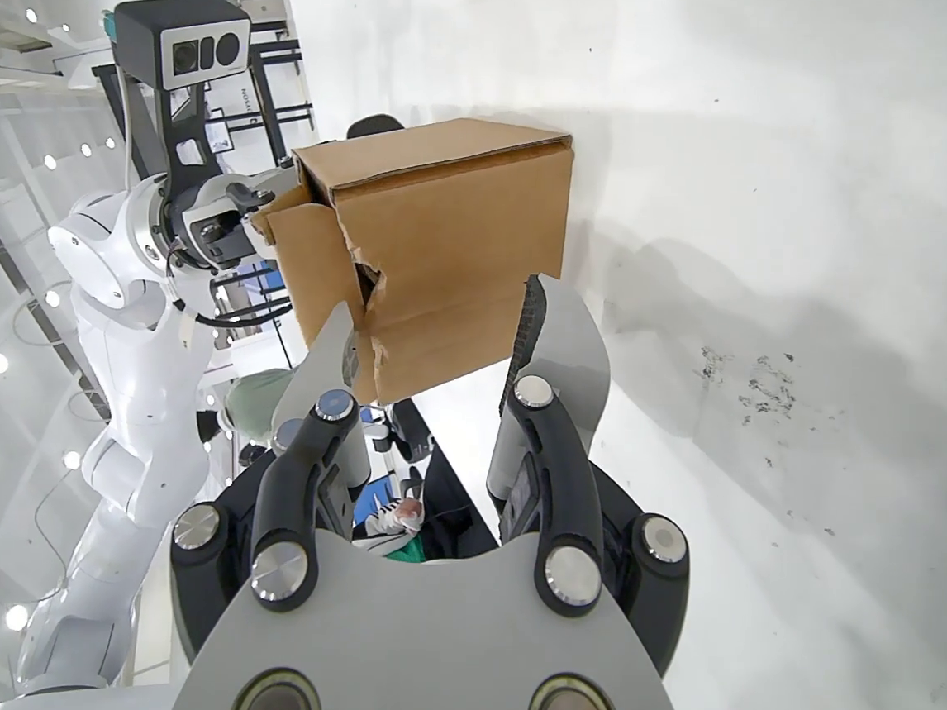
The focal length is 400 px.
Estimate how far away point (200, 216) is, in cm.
21.6
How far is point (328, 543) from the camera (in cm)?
6.4
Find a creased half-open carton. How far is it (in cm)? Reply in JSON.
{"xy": [427, 228], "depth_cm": 11.2}
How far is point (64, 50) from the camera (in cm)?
425.9
